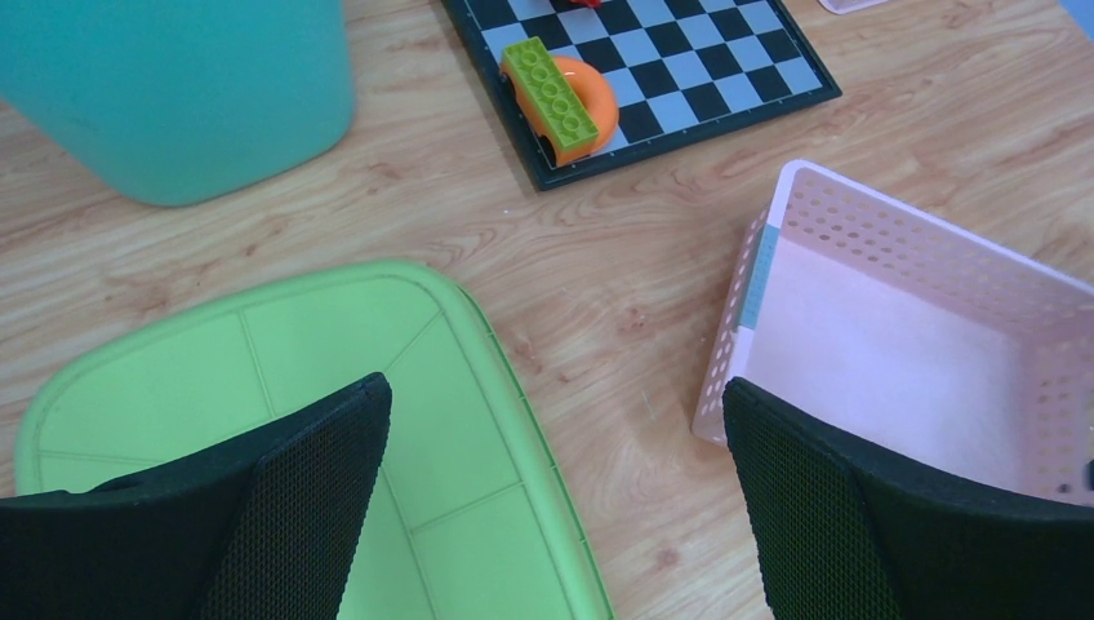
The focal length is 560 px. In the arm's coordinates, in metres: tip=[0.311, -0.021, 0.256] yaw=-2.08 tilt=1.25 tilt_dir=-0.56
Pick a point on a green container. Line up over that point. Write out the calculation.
Green container: at (472, 549)
Spot straight below the gripper: (509, 460)
Gap right in the image ≈ -0.017 m
Gap up in the image ≈ -0.046 m
Image right, in the arm's axes = (cos(yaw), sin(yaw)) = (cos(-2.08), sin(-2.08)) = (-0.487, -0.873)
Image up, in the arm's axes = (-sin(yaw), cos(yaw)) = (0.873, -0.487)
Move = gap right × image right + gap up × image up = -0.017 × (-0.487, -0.873) + (-0.046) × (0.873, -0.487) = (-0.032, 0.037) m
Goal = tip + move = (0.311, -0.021) + (-0.032, 0.037) = (0.279, 0.016) m
Length of the move = √((-0.032)² + 0.037²) = 0.049 m
Lined up before the move (within 0.02 m)? 0.049 ≥ 0.02, so no
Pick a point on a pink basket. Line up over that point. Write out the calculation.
Pink basket: at (898, 326)
Spot straight below the gripper: (509, 460)
Gap right in the image ≈ 0.330 m
Gap up in the image ≈ 0.131 m
Image right, in the arm's axes = (cos(yaw), sin(yaw)) = (cos(-2.08), sin(-2.08)) = (-0.487, -0.873)
Image up, in the arm's axes = (-sin(yaw), cos(yaw)) = (0.873, -0.487)
Move = gap right × image right + gap up × image up = 0.330 × (-0.487, -0.873) + 0.131 × (0.873, -0.487) = (-0.046, -0.352) m
Goal = tip + move = (0.311, -0.021) + (-0.046, -0.352) = (0.265, -0.373) m
Length of the move = √((-0.046)² + (-0.352)²) = 0.355 m
Lined up before the move (within 0.02 m)? 0.355 ≥ 0.02, so no
